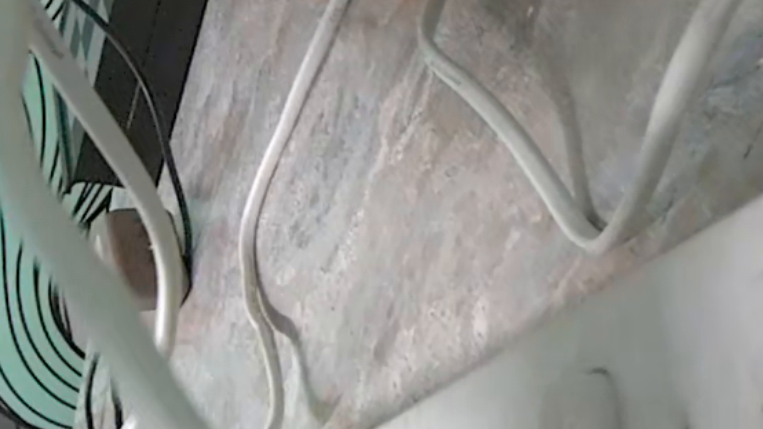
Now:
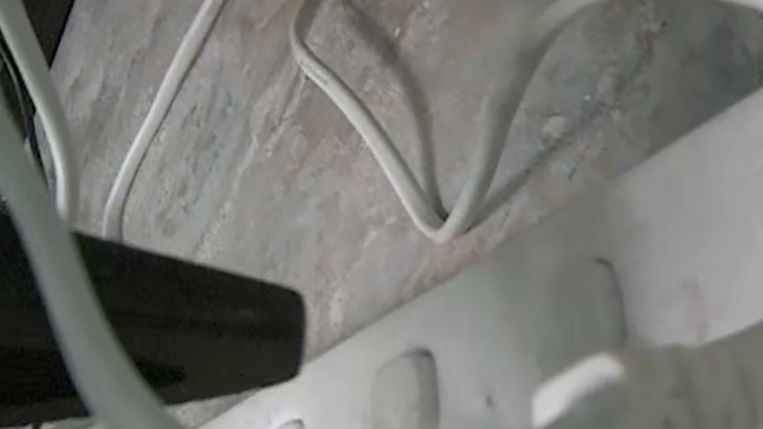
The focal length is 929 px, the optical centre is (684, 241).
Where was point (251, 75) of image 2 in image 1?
[377, 74]
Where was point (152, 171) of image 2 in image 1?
[283, 183]
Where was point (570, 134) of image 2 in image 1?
[742, 106]
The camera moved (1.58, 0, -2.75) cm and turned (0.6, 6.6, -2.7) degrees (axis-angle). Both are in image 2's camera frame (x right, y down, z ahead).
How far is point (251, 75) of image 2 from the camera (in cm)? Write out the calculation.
In image 1: (377, 74)
Lens distortion: small, but non-square pixels can throw off triangulation
Depth by eye: about 30.4 cm
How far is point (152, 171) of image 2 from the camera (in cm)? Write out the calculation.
In image 1: (283, 183)
Lens distortion: small
With the camera's turn undone = (283, 183) rotated by (-0.6, -6.6, 2.7) degrees = (152, 167)
Parallax in y = 167 - 171 = -4 px, too small to triangulate
Depth by eye: about 34.8 cm
